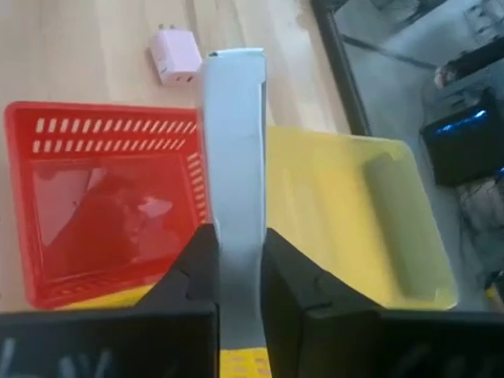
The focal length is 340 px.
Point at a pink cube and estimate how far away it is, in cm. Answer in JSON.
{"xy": [174, 50], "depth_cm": 30.2}
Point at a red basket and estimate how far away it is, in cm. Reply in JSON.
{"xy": [109, 174], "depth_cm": 26.3}
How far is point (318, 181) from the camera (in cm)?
39.7
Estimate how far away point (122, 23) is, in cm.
31.4
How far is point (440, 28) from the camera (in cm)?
330.3
